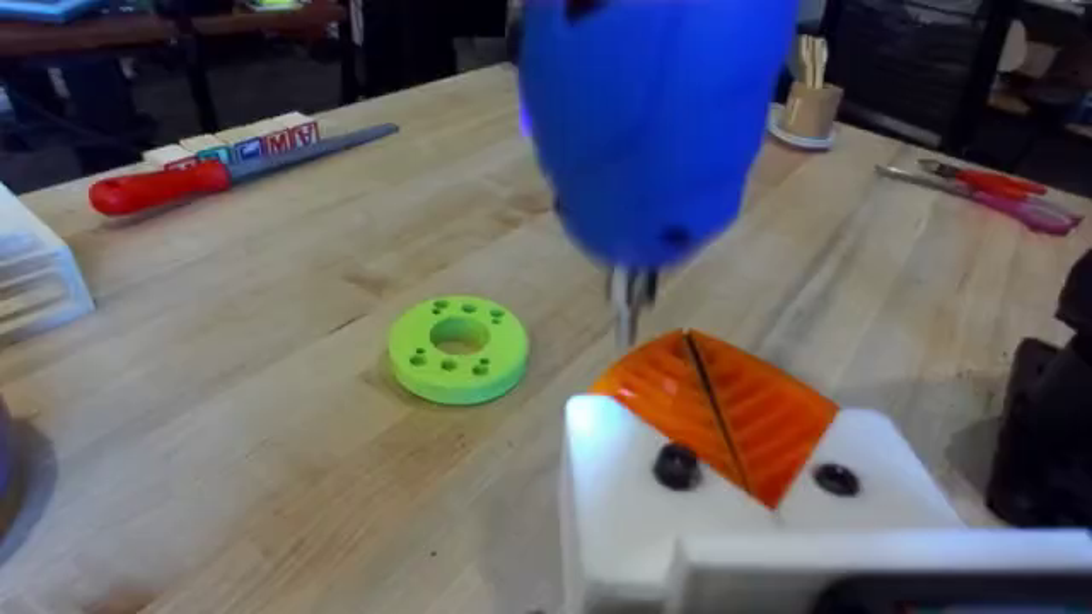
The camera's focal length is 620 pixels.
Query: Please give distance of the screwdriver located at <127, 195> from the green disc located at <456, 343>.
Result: 0.294 meters
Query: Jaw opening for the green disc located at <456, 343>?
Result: 0.086 meters
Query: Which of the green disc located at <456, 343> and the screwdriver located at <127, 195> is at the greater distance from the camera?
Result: the screwdriver
